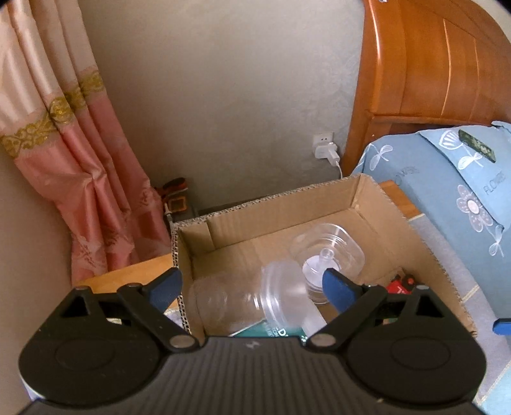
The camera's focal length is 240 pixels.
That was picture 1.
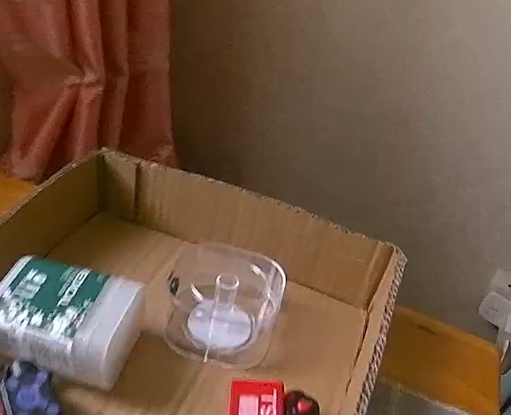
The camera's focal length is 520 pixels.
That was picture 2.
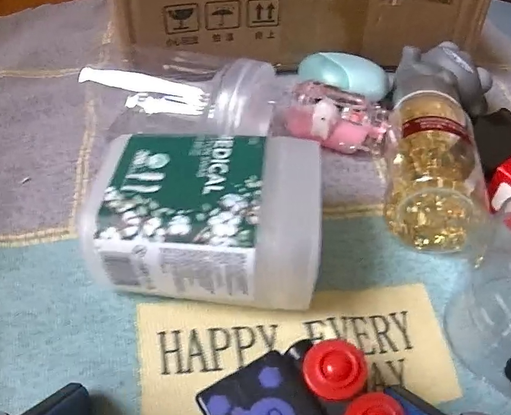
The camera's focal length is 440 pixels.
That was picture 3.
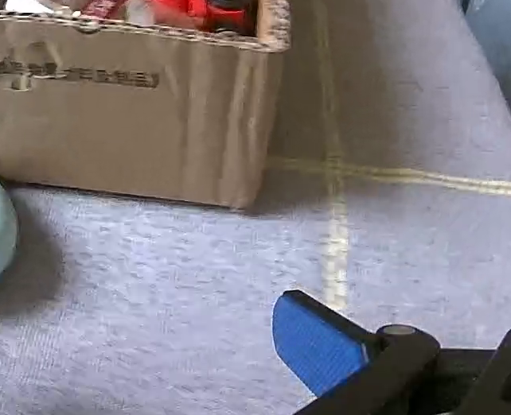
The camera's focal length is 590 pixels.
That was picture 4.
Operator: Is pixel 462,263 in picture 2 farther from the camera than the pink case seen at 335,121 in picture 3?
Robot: yes
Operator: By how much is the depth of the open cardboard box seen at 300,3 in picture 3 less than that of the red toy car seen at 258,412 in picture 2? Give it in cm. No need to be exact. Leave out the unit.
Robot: 4
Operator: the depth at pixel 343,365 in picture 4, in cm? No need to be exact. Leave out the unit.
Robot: 11
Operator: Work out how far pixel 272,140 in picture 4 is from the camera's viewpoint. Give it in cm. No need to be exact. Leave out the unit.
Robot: 25
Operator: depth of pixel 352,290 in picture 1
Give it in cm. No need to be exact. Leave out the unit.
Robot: 10
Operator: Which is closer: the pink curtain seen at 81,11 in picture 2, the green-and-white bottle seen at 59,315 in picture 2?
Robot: green-and-white bottle
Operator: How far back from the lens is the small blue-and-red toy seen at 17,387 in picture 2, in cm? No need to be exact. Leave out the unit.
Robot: 26
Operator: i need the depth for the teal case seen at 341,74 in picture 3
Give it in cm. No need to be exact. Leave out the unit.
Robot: 22
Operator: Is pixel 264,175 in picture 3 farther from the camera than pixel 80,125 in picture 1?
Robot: no
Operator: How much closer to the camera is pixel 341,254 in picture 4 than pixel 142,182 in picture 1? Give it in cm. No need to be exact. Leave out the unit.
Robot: 32
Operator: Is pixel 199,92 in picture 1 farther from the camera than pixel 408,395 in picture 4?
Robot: yes
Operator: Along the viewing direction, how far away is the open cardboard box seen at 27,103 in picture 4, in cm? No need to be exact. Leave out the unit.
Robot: 18
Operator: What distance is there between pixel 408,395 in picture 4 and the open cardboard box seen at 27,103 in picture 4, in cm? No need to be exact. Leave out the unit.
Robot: 15
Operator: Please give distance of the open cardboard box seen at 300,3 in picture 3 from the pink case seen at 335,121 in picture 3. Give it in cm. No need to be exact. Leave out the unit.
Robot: 8
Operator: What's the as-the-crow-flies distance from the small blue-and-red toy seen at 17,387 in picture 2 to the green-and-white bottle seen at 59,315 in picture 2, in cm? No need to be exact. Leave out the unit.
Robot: 5
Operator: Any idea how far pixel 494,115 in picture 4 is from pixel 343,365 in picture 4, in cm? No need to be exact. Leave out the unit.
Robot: 22
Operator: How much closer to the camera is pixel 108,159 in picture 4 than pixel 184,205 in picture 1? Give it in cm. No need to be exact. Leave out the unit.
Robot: 57
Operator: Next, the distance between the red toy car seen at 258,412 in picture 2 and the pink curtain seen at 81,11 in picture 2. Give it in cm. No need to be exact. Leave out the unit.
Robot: 55
